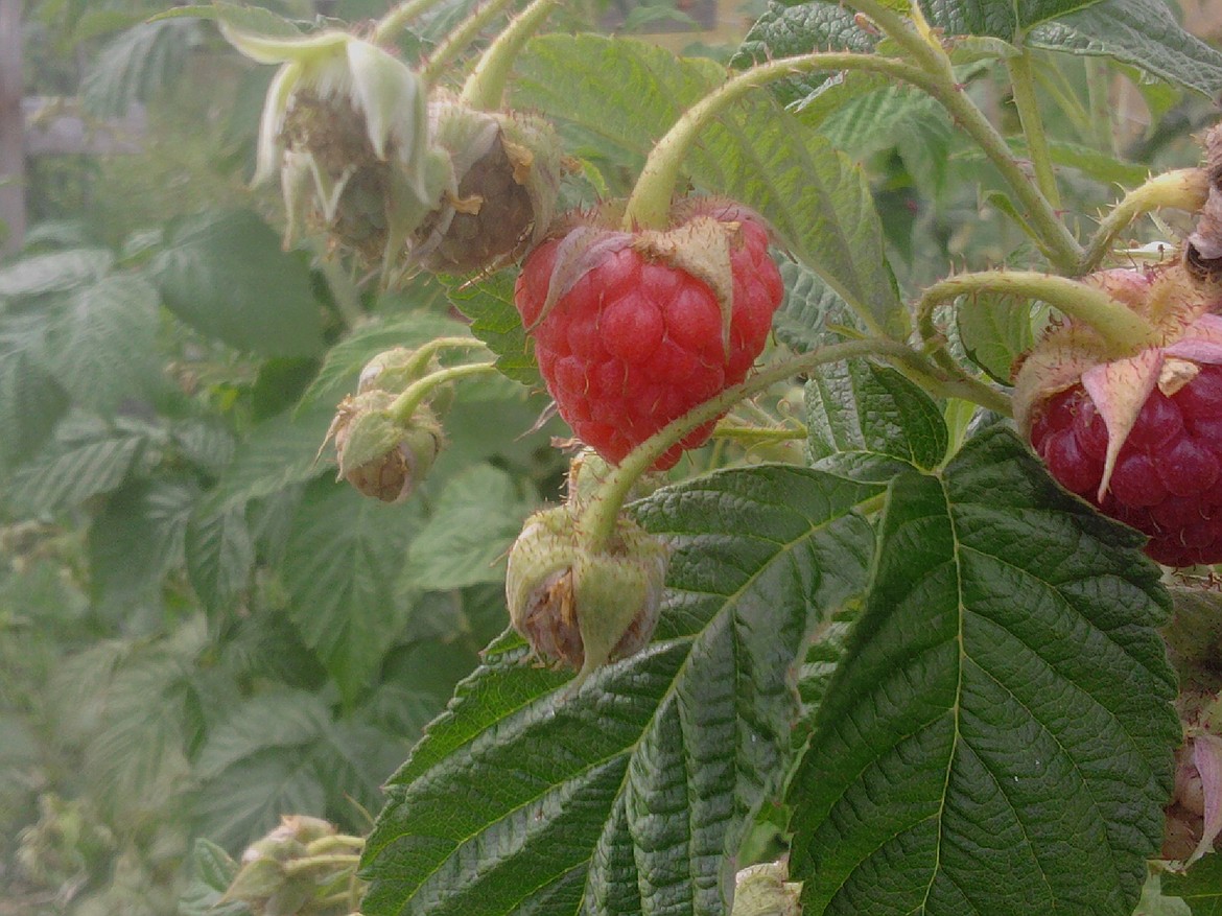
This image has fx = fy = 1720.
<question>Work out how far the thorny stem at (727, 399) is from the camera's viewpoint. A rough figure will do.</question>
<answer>That's 128 millimeters.</answer>
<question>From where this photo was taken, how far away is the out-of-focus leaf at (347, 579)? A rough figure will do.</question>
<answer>I'd estimate 313 millimeters.</answer>
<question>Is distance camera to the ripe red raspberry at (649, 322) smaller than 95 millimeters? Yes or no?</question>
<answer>No.</answer>
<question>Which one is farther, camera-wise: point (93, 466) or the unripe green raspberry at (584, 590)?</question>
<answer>Point (93, 466) is further away.</answer>
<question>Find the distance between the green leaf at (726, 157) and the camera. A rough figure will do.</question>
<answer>145 millimeters.</answer>
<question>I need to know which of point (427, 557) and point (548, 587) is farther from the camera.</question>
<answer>Farther: point (427, 557)</answer>
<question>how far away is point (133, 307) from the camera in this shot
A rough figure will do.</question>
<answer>321 millimeters or so.</answer>
